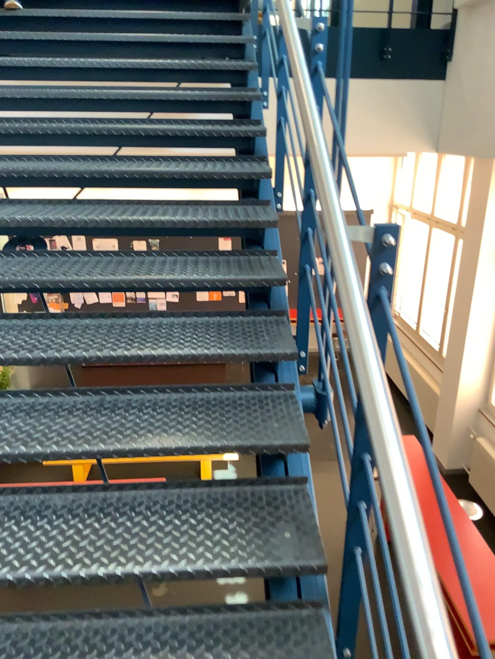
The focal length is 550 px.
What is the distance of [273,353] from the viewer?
6.09 feet

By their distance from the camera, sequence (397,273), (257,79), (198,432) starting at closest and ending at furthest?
(397,273), (198,432), (257,79)

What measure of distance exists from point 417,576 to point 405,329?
0.61 meters

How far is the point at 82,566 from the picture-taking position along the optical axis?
1.36 metres

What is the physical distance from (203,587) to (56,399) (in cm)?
79

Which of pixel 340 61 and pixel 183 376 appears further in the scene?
pixel 183 376

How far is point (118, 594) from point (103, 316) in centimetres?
99

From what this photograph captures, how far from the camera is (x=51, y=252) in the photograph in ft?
7.13

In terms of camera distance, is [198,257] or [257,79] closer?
[198,257]

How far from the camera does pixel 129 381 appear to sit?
181cm

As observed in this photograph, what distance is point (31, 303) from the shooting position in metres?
2.03

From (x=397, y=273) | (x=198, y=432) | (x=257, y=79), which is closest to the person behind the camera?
(x=397, y=273)

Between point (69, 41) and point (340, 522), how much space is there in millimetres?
3291

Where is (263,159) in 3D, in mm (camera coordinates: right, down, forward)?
(81, -802, 2695)

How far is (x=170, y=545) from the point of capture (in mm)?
1434

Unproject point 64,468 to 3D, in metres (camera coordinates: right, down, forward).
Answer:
(-0.53, 0.43, 1.60)

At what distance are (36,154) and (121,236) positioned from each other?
2.58 feet

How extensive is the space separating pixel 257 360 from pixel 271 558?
692 millimetres

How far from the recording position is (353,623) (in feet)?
4.64

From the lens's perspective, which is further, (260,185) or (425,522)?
(260,185)

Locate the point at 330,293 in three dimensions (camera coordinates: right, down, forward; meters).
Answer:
(0.25, -0.09, 1.62)

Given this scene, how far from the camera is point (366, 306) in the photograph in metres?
1.17

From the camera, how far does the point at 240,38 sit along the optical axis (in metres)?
3.46
